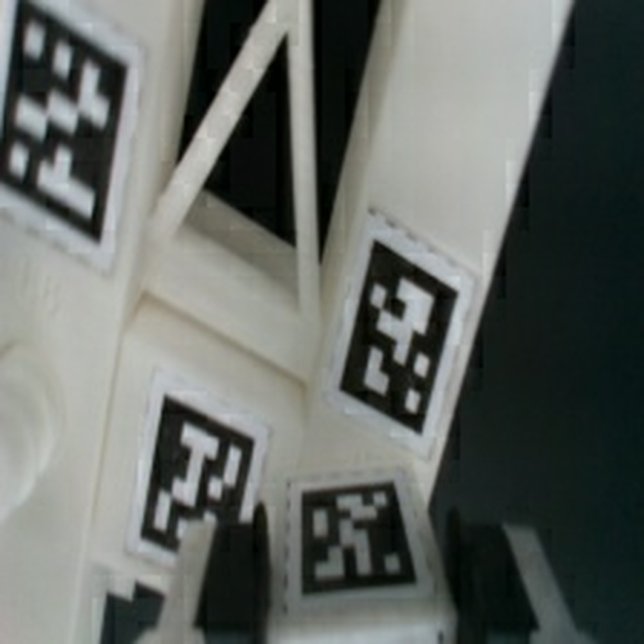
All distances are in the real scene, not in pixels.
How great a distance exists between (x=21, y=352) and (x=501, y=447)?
0.559 feet

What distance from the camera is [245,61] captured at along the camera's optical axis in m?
0.093

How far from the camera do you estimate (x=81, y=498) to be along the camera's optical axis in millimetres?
95

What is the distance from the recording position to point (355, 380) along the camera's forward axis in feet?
0.319

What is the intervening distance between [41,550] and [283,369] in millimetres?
55

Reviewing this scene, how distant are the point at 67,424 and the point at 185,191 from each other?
3.5cm

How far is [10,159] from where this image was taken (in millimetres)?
83

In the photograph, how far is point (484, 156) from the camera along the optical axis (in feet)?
0.300

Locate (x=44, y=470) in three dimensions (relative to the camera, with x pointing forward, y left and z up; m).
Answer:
(0.093, 0.058, -0.018)

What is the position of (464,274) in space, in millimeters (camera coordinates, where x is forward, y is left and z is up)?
(95, -29, 5)

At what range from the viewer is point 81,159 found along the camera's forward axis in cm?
8.5

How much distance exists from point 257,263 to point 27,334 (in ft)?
0.153

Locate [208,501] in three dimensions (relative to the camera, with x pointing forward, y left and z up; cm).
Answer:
(9.9, 2.6, -2.3)

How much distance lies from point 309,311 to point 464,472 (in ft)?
0.384

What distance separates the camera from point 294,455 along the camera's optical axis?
99 mm

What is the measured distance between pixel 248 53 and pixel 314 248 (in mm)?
27

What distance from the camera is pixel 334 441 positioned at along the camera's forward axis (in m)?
0.099

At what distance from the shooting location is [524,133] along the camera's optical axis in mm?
91
